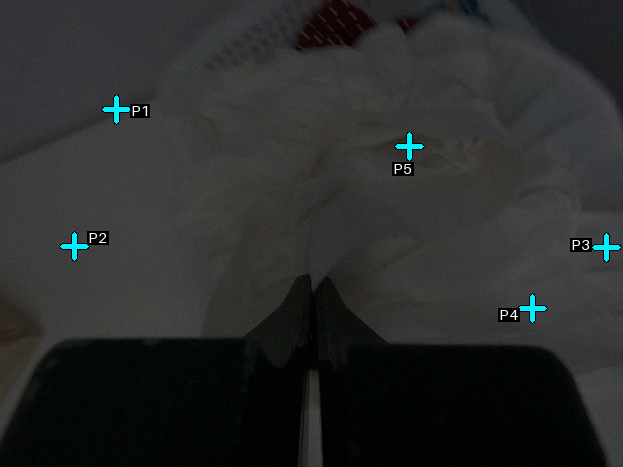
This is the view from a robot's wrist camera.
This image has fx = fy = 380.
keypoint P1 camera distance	0.415 m
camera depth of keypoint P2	0.443 m
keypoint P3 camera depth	0.257 m
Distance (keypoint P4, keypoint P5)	0.143 m
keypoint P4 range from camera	0.264 m
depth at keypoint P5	0.264 m
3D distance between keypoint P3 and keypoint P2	0.520 m
